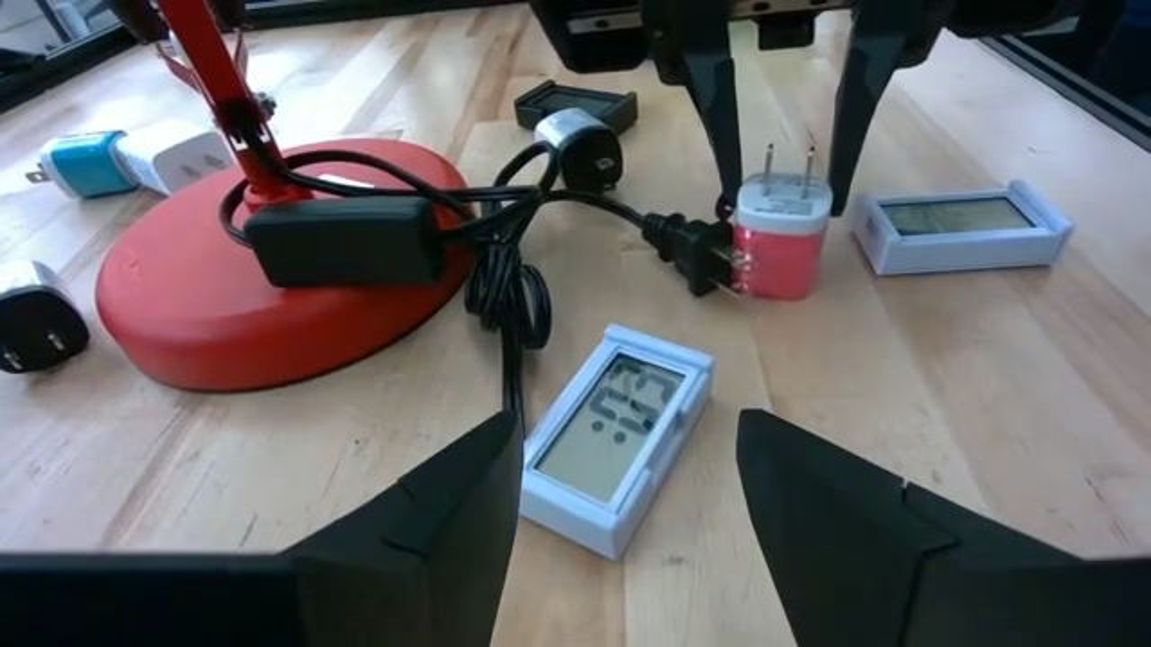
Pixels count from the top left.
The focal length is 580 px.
If the white rectangular digital clock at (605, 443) and the pink charger are sorted by x with reverse=True, which ends up last, the white rectangular digital clock or the pink charger?
a: the pink charger
b: the white rectangular digital clock
b
With pixel x growing to the right, is the x of the white rectangular digital clock minus the x of the pink charger positive or negative?
a: positive
b: negative
b
